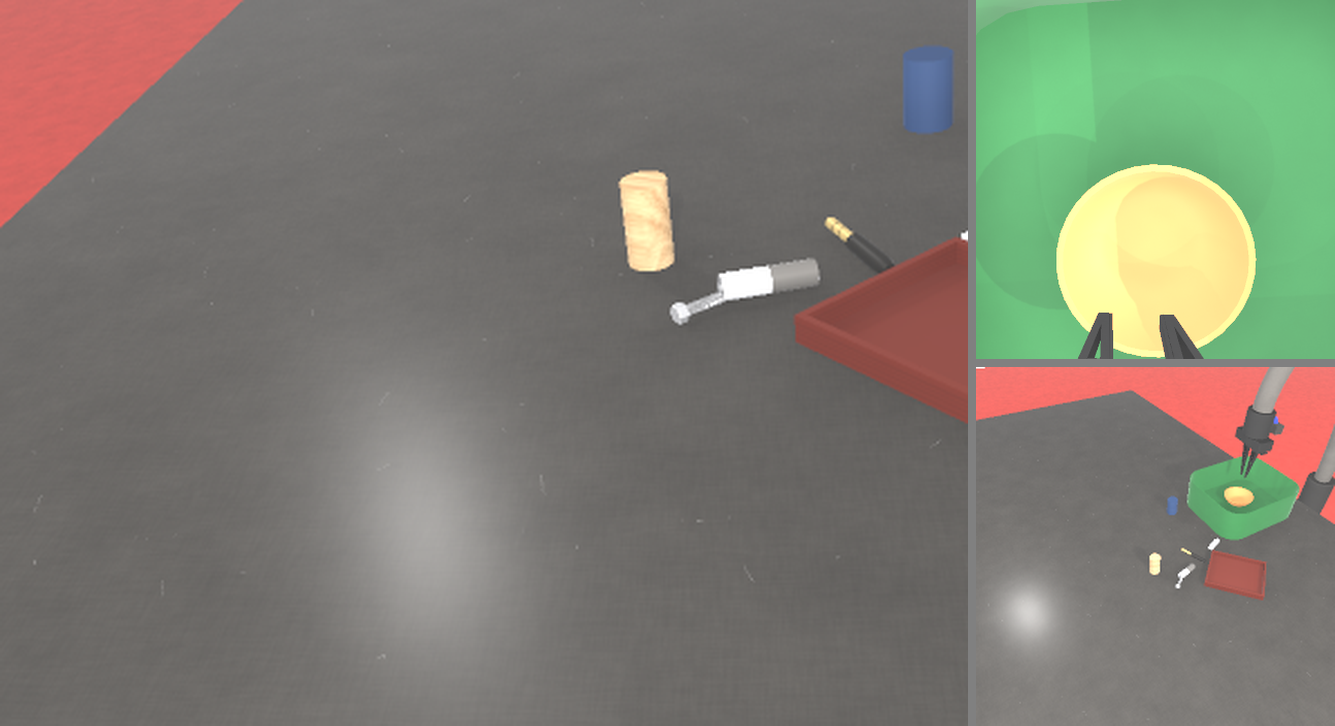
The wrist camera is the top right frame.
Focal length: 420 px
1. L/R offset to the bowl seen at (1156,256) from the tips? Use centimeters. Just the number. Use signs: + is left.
-1.5
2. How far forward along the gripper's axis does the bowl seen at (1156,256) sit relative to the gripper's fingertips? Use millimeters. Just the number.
82
